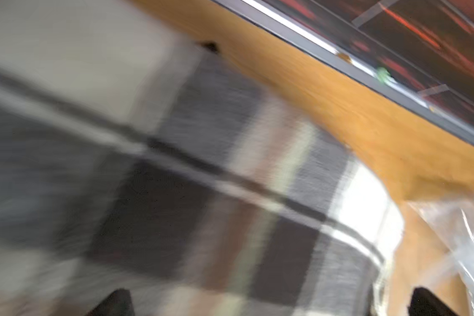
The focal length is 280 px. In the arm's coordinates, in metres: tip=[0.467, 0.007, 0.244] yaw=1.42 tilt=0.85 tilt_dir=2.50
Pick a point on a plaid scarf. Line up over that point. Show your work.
Plaid scarf: pixel (200, 217)
Spot straight below the gripper: (200, 267)
Gap right in the picture ≈ -0.003 m
Gap up in the picture ≈ 0.025 m
Picture right, in the arm's axes = (cos(yaw), sin(yaw)) = (cos(1.42), sin(1.42)) = (0.150, 0.989)
Picture up, in the arm's axes = (-sin(yaw), cos(yaw)) = (-0.989, 0.150)
Move = gap right × picture right + gap up × picture up = -0.003 × (0.150, 0.989) + 0.025 × (-0.989, 0.150) = (-0.025, 0.001) m
Target = tip + move = (0.467, 0.007) + (-0.025, 0.001) = (0.442, 0.008) m
Distance to move = √((-0.025)² + 0.001²) = 0.025 m
Already lined up (within 0.02 m)? 0.025 ≥ 0.02, so no
